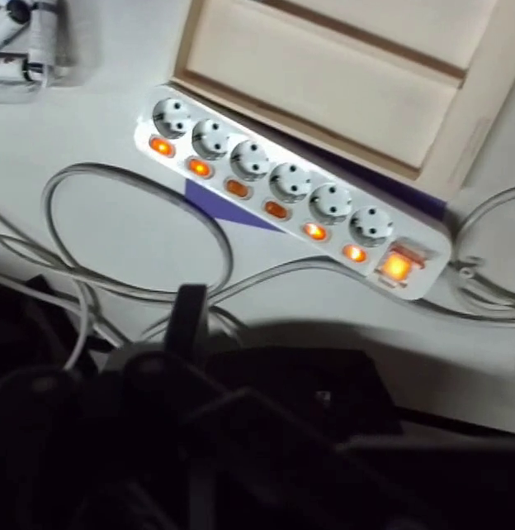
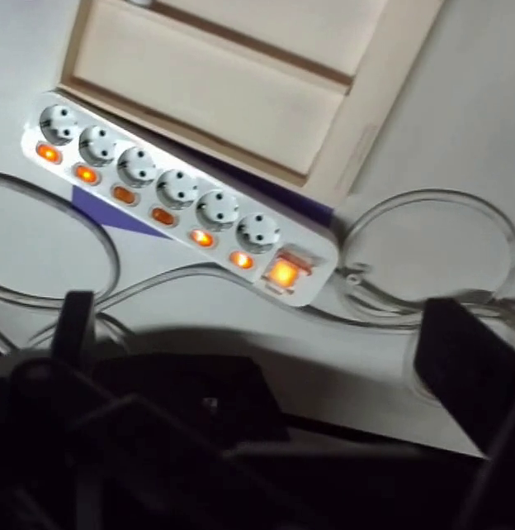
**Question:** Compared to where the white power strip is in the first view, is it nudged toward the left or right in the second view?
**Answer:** left

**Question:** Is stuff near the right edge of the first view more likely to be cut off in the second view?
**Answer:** no

